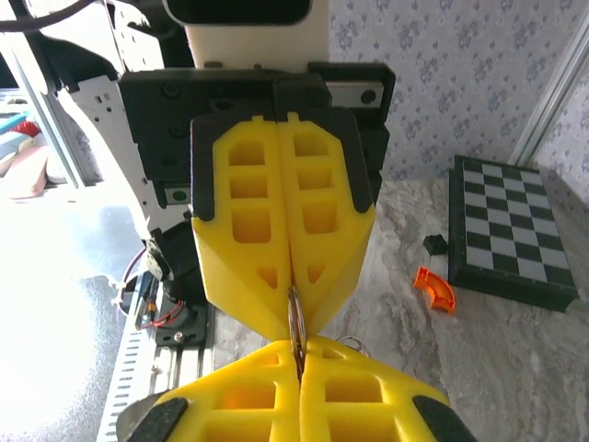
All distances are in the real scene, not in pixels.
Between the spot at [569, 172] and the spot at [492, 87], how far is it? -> 24.7 centimetres
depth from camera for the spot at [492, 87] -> 75.2 centimetres
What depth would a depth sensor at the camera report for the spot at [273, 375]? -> 7.2 centimetres
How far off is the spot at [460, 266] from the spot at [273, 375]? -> 57.3 centimetres
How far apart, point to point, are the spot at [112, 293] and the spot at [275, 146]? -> 56.0 centimetres
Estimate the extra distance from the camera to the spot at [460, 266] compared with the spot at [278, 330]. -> 48.6 centimetres
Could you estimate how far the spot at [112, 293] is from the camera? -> 57.0 centimetres
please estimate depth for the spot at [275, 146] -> 10.8 centimetres
